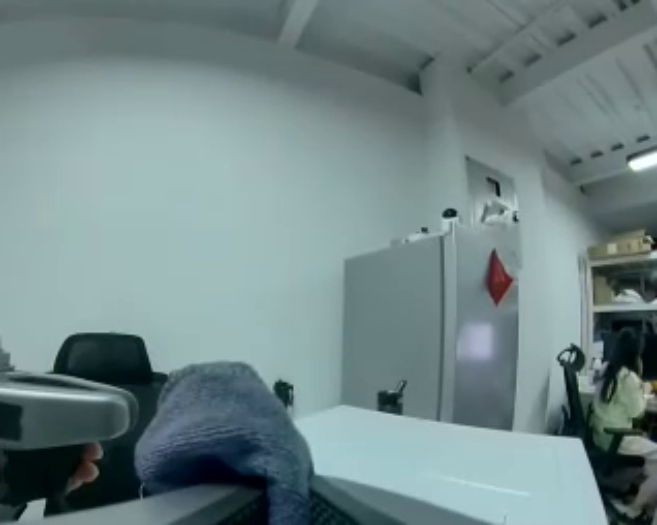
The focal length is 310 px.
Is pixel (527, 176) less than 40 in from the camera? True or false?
False
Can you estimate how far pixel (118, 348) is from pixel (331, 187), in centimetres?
118.9 cm
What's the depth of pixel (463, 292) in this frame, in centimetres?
94.2 cm
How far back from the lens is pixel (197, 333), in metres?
1.156 m
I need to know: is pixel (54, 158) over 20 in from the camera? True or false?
True
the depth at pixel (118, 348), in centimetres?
95.1 cm
